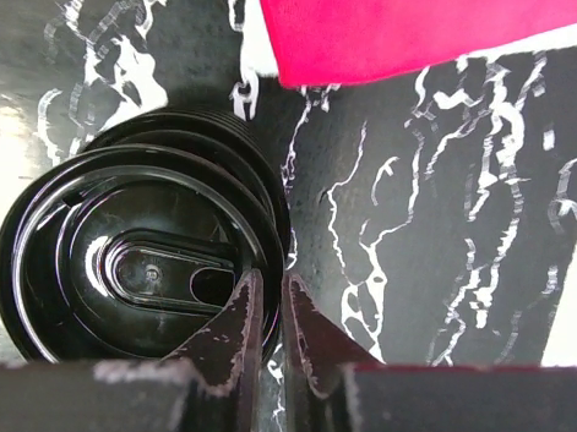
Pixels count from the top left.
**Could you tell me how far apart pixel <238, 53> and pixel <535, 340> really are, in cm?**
25.0

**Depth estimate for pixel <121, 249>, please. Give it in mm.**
156

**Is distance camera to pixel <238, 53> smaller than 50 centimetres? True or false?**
true

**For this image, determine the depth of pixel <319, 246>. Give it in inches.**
10.7

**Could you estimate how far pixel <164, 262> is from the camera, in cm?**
15.8

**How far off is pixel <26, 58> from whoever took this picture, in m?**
0.231

